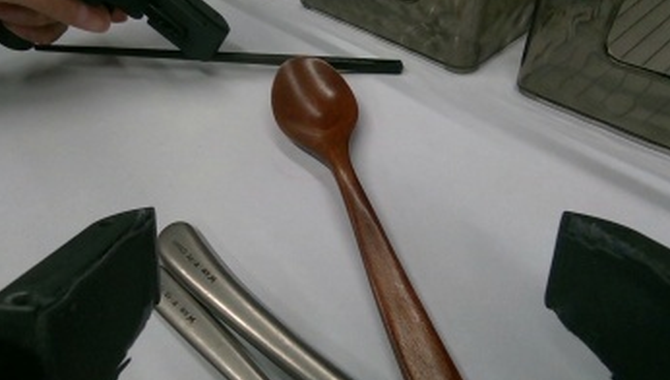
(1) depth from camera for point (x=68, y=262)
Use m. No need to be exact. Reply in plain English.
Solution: Seen from the camera, point (x=68, y=262) lies at a depth of 0.06 meters.
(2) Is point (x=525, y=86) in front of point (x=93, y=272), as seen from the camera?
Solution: no
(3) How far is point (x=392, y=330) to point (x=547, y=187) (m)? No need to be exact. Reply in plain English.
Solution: A string stretched from point (x=392, y=330) to point (x=547, y=187) would measure 0.09 meters.
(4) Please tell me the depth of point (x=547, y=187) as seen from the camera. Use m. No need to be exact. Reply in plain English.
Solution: In this image, the depth of point (x=547, y=187) is roughly 0.17 meters.
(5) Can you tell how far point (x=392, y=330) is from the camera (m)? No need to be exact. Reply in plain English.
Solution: Point (x=392, y=330) has a depth from the camera of 0.14 meters.
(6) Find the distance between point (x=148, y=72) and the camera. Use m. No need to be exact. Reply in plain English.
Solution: Point (x=148, y=72) has a depth from the camera of 0.27 meters.
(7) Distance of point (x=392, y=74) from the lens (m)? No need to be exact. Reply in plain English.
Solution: From where the picture was taken, point (x=392, y=74) is about 0.24 meters away.
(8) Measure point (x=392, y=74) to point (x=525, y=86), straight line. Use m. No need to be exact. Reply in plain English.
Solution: A straight line from point (x=392, y=74) to point (x=525, y=86) would be 0.07 meters long.
